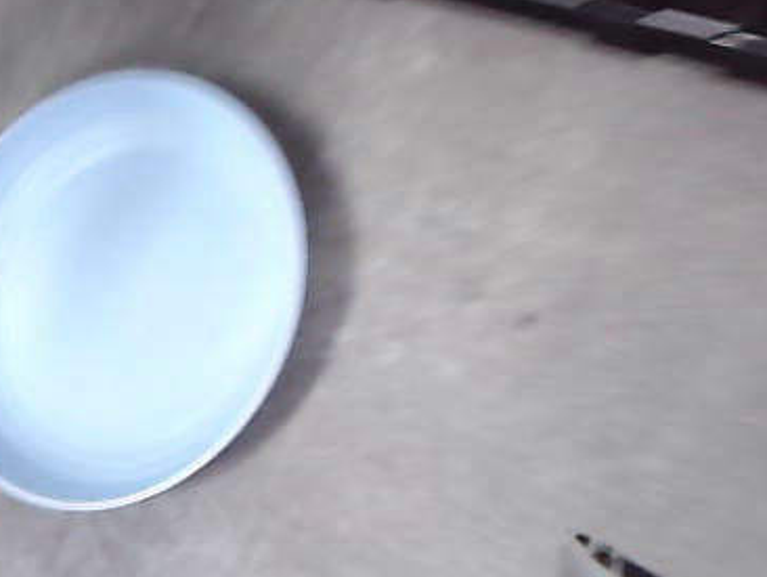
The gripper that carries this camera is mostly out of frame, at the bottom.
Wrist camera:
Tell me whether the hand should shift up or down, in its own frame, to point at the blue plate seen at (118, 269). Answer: down
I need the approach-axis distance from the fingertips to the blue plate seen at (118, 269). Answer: 31.6cm
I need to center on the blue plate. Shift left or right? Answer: left
